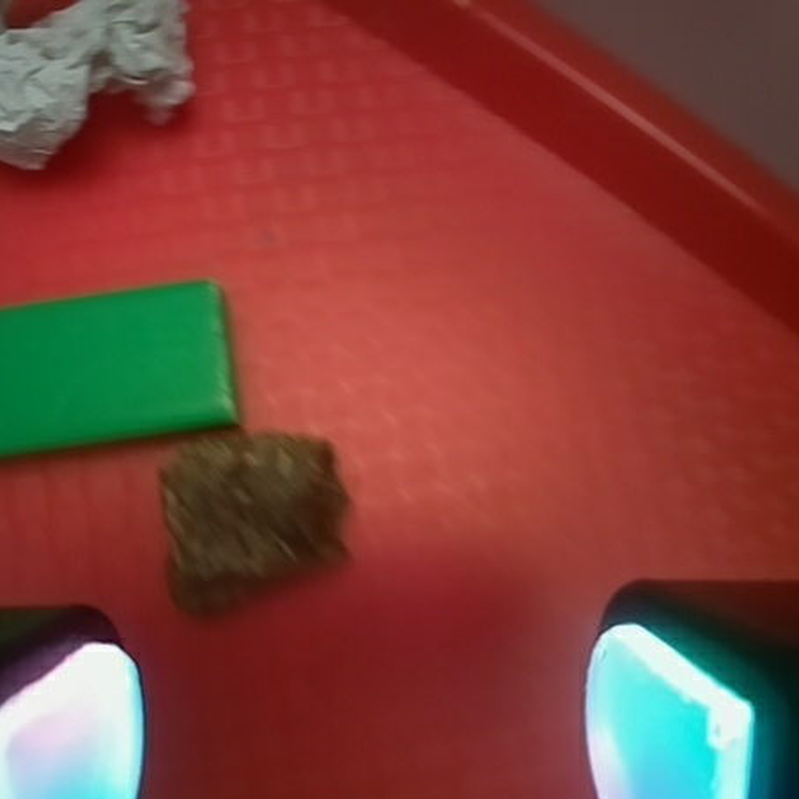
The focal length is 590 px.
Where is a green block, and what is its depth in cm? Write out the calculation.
Pixel: (71, 371)
Edges: (62, 300), (82, 447)
Size in the image = √((82 - 62)² + (447 - 300)²) = 148 px
Physical size ≈ 3.0 cm
Distance from the camera = focal length · physical size / size in the image = 590 · 3.0 / 148 = 12.0 cm
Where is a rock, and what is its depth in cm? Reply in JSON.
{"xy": [252, 518], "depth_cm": 10.0}
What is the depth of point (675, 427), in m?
0.131
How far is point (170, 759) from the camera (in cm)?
11.7
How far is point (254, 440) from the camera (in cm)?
10.4
